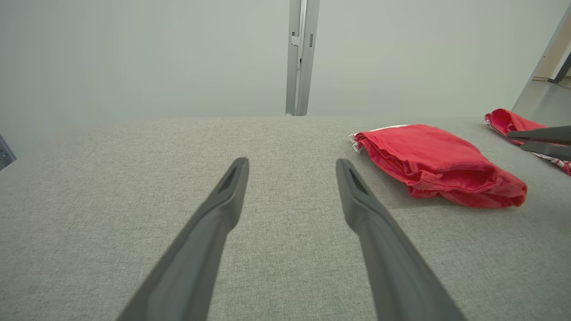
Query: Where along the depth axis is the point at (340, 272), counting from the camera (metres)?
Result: Roughly 0.188 m
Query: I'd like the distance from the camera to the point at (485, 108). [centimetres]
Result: Roughly 89.7 cm
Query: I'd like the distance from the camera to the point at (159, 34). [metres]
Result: Roughly 0.612 m
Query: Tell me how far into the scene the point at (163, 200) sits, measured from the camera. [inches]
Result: Roughly 9.5 in
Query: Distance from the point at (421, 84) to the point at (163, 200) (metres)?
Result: Roughly 0.897 m
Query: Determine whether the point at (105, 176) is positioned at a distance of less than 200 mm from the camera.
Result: No
